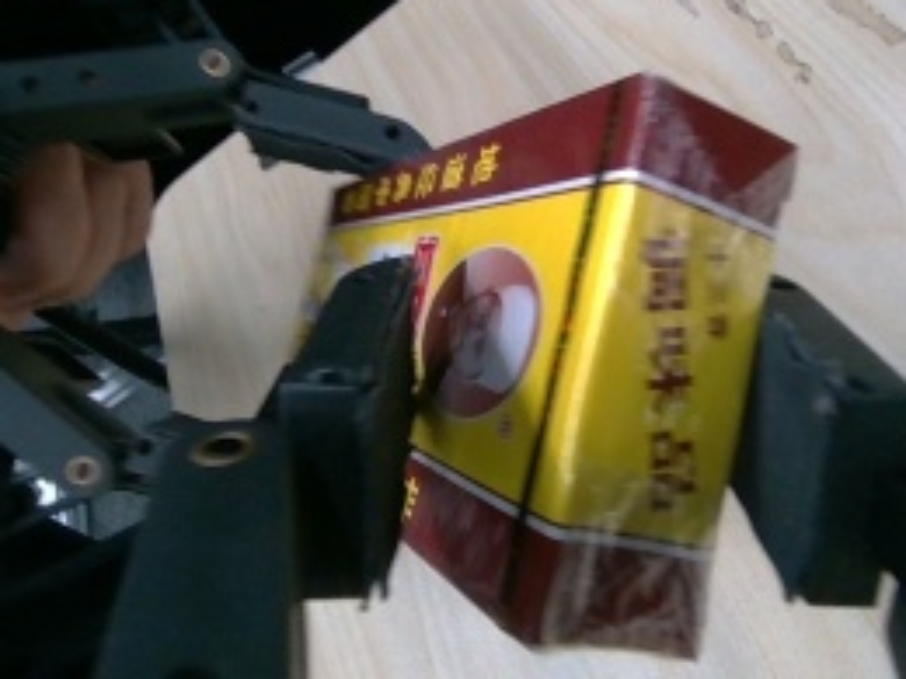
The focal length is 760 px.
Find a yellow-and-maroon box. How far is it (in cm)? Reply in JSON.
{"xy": [583, 221], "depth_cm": 8.0}
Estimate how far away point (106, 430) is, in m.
0.130
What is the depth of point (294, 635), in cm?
5.1
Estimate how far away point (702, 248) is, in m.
0.080
